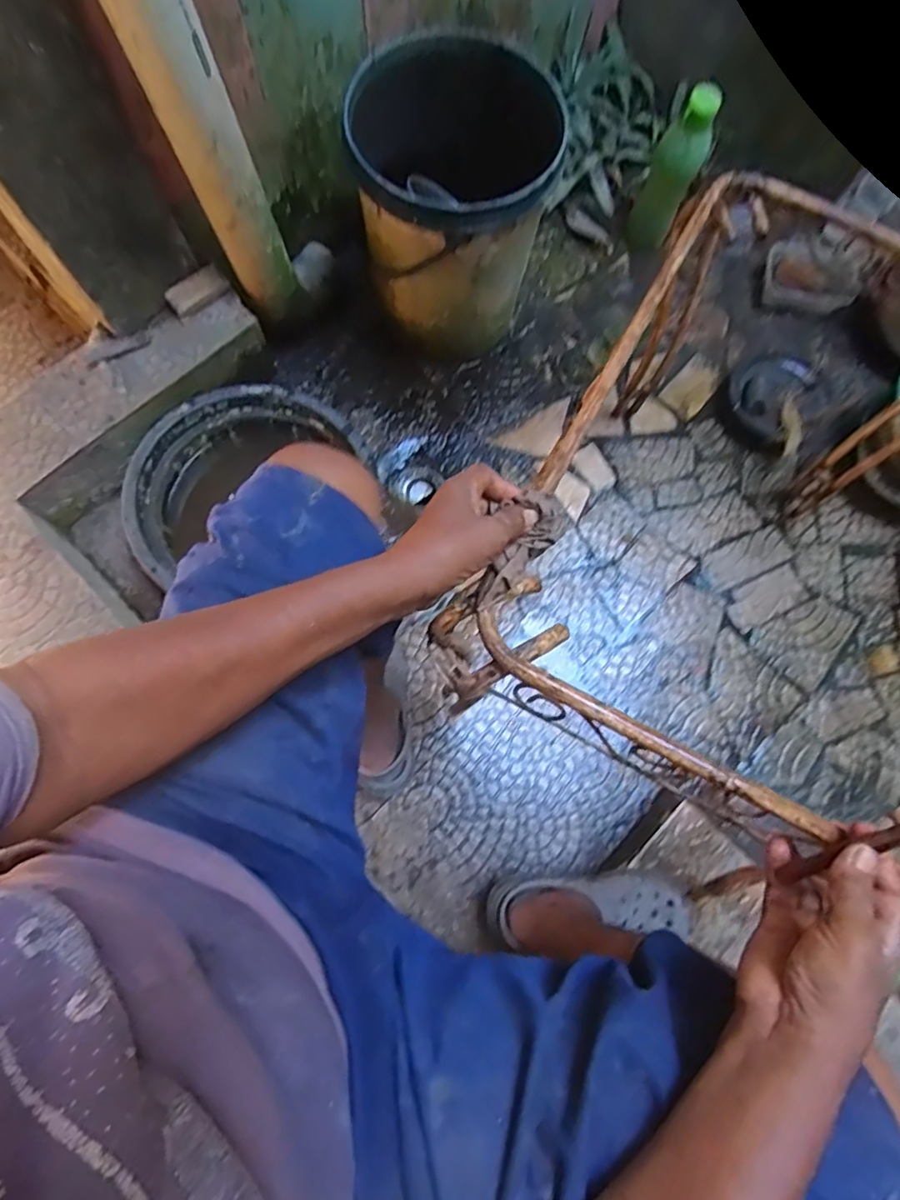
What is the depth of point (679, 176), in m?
0.999
